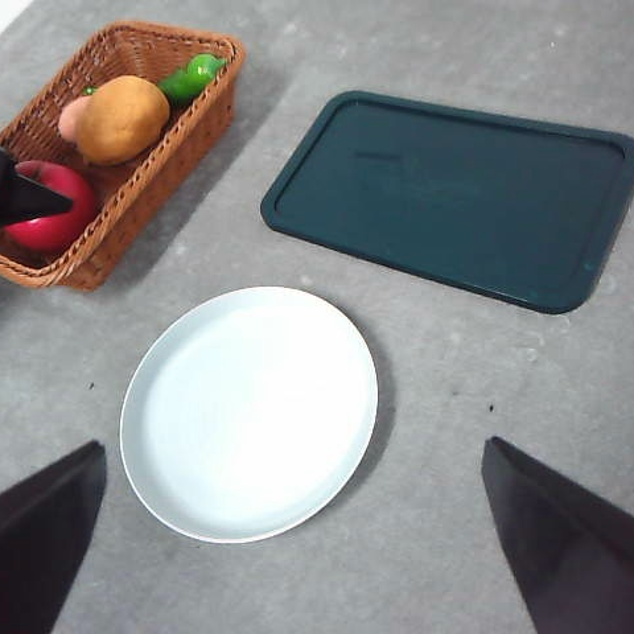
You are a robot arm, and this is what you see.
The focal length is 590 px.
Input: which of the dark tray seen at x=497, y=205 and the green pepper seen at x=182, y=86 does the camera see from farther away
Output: the green pepper
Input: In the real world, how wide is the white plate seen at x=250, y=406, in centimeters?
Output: 18.4 cm
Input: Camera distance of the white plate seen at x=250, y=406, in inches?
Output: 16.6 in
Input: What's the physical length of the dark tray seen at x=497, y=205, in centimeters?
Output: 26.3 cm
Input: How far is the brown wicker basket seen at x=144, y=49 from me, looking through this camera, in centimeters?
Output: 61.1 cm
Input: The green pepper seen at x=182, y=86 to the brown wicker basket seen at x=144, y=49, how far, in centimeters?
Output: 10.0 cm
